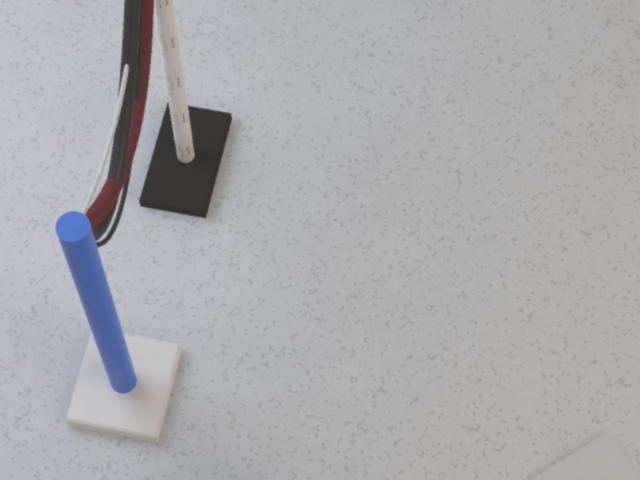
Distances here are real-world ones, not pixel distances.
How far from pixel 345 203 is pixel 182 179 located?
147mm

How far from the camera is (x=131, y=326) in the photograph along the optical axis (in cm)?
116.6

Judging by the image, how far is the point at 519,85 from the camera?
4.198 ft

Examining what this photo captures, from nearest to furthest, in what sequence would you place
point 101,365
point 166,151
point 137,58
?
point 137,58 → point 101,365 → point 166,151

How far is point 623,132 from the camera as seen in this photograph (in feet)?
4.130

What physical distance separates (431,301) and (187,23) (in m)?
0.365

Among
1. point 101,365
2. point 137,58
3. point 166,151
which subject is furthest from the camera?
point 166,151

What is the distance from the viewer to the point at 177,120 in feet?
3.793

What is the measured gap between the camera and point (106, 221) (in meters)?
0.946

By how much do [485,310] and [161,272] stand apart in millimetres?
283

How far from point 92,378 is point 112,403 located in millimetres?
28

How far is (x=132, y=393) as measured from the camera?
3.688 ft

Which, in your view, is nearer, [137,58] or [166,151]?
[137,58]

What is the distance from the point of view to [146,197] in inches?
47.43

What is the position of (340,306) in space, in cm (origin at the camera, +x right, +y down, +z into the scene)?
(1.8, 5.7, 117.7)

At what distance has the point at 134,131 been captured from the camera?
986 mm

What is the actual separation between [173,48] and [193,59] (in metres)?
0.227

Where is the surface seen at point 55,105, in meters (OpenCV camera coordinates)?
(-0.245, -0.125, 1.263)

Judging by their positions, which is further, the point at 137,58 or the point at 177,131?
the point at 177,131

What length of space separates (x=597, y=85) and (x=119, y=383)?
1.733 feet

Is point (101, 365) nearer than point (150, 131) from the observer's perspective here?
Yes

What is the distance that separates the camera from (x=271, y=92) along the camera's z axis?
127.2 cm

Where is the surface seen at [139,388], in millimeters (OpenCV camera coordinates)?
(-149, 123, 1126)
